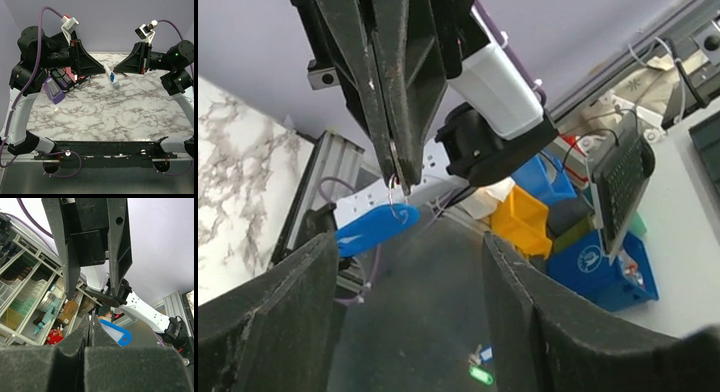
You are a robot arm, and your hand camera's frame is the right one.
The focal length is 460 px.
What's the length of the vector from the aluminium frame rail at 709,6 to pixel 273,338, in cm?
approx. 79.6 centimetres
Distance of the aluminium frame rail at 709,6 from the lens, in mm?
approx. 697 millimetres
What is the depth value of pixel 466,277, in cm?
approx. 101.2 centimetres
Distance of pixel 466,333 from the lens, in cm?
approx. 92.7 centimetres
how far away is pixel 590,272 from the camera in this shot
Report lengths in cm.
approx. 247.3 centimetres
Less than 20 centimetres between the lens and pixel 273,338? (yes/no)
yes
